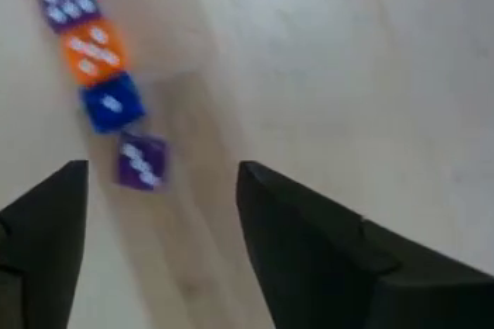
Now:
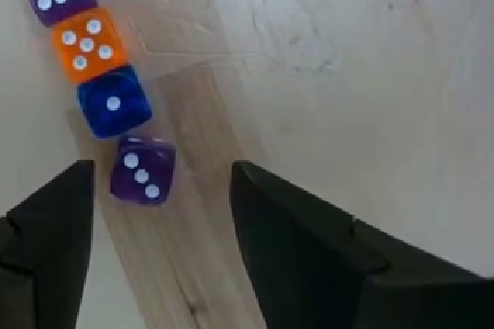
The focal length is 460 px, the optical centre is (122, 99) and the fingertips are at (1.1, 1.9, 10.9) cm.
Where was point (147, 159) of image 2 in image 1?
[144, 151]
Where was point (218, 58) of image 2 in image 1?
[208, 63]
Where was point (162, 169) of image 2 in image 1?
[157, 160]
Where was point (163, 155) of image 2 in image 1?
[158, 147]
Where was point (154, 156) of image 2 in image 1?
[150, 148]
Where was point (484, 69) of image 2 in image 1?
[442, 74]
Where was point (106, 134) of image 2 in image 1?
[107, 130]
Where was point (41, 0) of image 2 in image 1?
[53, 11]
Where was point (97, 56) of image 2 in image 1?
[101, 61]
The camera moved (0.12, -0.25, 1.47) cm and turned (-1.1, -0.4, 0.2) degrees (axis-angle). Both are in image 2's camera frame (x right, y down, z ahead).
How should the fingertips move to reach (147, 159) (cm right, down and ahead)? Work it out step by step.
In image 1: (144, 151)
Lens distortion: small
Without the rotation = (144, 151) rotated by (1.1, 0.4, -0.2) degrees = (147, 142)
Disparity in y = 142 − 159 = -17 px
Pixels from centre = 142 − 99 = 43 px
Depth = (focal length × move down − pixels from centre × move ahead) / disparity = (460 × (-0.25) − 43 × 1.47) / (-17) = (-115 − 63.21) / (-17) = -178.21 / (-17) = 10.5 cm
Right of the camera = (x − centre x) × depth / focal length = (147 − 122) × 10.5 / 460 = 0.6 cm
Down from the camera = (y − centre y) × depth / focal length = (159 − 99) × 10.5 / 460 = 1.4 cm
Offset = (right, down, depth) − fingertips = (0.6, 1.4, 10.5) − (1.1, 1.9, 10.9) = (-0.5, -0.5, -0.4) cm
Between the fingers? yes
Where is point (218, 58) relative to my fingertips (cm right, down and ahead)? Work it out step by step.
In image 1: (208, 63)
Lens distortion: small
Without the rotation = (208, 63) rotated by (1.1, 0.4, -0.2) degrees = (211, 54)
Disparity in x = 211 − 218 = -7 px, too small to triangulate
Estimated depth ≈ 11.1 cm
Right of the camera = (x − centre x) × depth / focal length = (218 − 122) × 11.1 / 460 = 2.3 cm
Down from the camera = (y − centre y) × depth / focal length = (58 − 99) × 11.1 / 460 = -1.0 cm
Offset = (right, down, depth) − fingertips = (2.3, -1.0, 11.1) − (1.1, 1.9, 10.9) = (1.2, -2.9, 0.2) cm
Between the fingers? no
